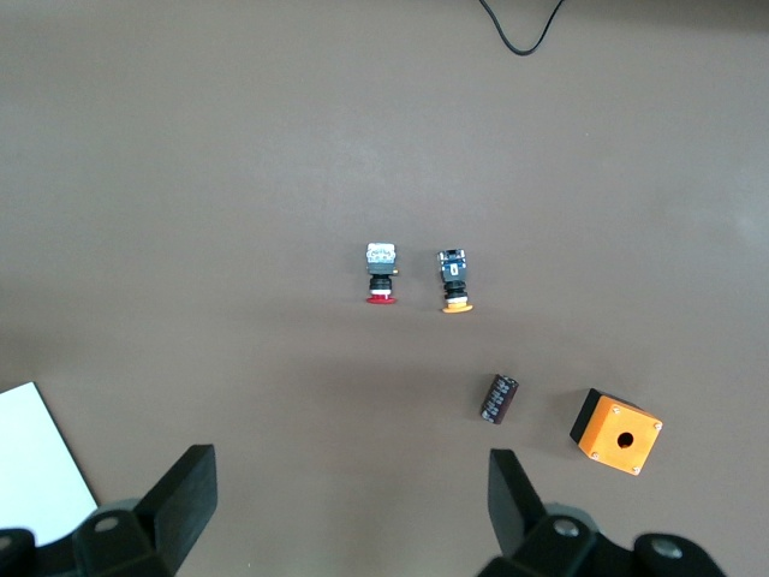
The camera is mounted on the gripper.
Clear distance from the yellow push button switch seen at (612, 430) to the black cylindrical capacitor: 9.8 centimetres
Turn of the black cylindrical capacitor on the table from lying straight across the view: 66°
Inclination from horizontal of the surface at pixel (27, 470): 88°
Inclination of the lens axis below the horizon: 83°
